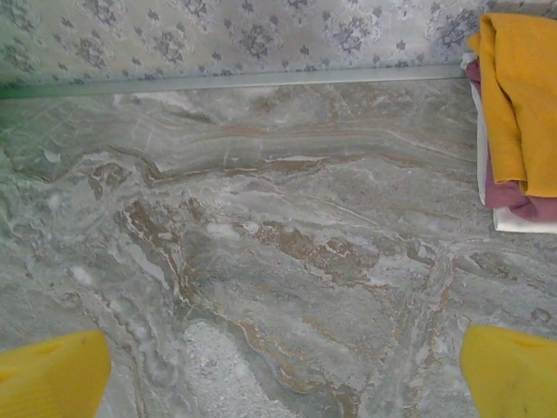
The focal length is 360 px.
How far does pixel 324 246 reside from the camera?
348 millimetres

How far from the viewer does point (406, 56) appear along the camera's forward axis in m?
0.44

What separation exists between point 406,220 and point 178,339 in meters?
0.24

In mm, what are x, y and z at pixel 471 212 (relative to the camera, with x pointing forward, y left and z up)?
(339, -184, -3)

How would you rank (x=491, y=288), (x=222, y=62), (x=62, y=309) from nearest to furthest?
(x=491, y=288) → (x=62, y=309) → (x=222, y=62)

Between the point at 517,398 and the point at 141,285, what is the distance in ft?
1.14

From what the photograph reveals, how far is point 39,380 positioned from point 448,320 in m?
0.31

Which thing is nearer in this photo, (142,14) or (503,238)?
(503,238)

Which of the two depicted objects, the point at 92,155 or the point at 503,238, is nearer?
the point at 503,238

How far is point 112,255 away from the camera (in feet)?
1.25

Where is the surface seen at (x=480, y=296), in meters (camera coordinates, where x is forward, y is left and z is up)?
(0.306, -0.174, -0.075)

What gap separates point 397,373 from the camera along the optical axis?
29.1 cm

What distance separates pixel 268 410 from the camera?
0.967 ft

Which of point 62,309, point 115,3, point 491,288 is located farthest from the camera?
point 115,3

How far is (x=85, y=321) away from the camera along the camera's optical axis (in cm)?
35.5

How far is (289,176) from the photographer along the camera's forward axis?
0.39 meters

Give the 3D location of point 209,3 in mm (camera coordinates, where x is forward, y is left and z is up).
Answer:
(401, 78, 231)

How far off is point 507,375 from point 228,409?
27.6cm

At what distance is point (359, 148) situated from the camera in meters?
0.39

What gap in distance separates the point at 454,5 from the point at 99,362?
444 mm

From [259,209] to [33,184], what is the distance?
294 mm

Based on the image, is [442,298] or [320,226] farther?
[320,226]

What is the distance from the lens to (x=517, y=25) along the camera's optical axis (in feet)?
1.14
